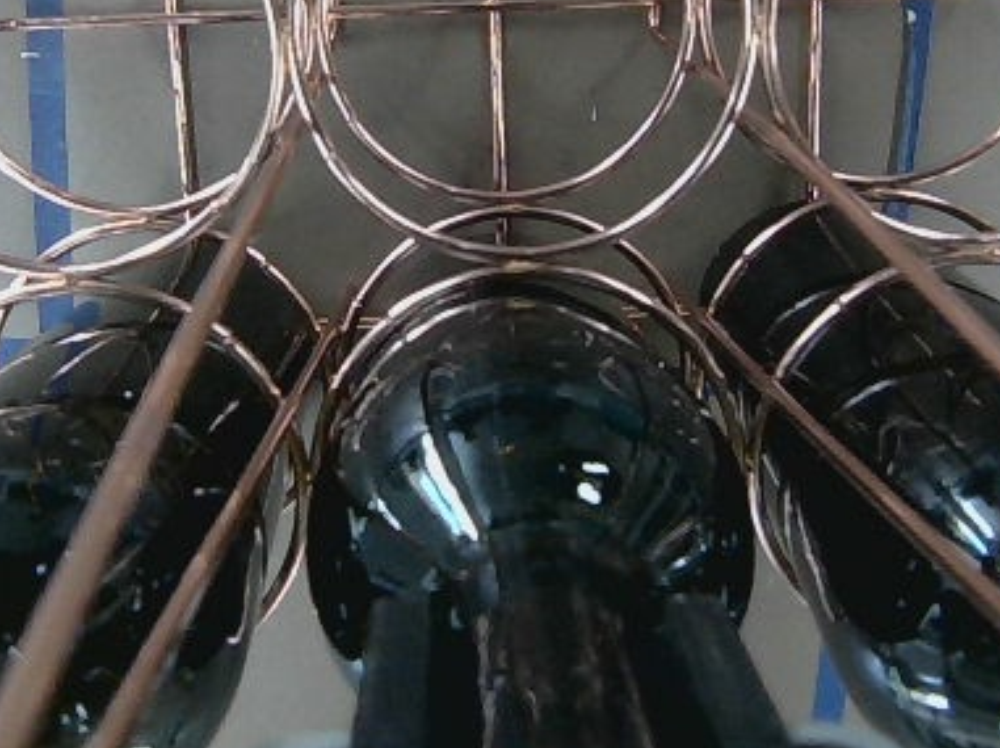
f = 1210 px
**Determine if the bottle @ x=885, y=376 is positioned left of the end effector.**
No.

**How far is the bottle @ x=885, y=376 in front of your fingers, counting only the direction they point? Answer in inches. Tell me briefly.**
I'd say 2.8 inches.

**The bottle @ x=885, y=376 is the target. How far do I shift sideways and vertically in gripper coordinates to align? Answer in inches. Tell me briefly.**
It's 2.7 inches right and 1.0 inches up.

